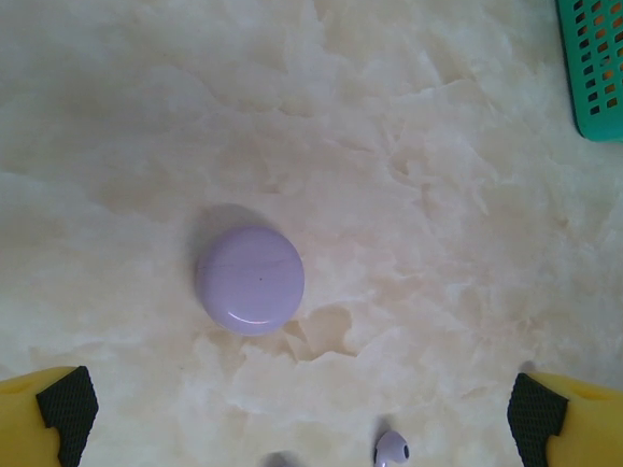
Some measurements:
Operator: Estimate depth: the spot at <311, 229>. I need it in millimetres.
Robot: 222 mm
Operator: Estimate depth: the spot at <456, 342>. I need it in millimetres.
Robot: 258 mm
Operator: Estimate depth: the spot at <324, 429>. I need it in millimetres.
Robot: 210 mm
